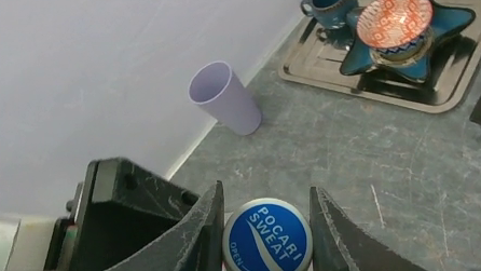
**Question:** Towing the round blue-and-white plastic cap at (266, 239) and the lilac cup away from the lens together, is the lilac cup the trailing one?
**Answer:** no

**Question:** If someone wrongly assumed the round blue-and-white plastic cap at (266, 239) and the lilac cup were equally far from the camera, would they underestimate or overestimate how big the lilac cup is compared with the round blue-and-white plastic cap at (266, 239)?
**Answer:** underestimate

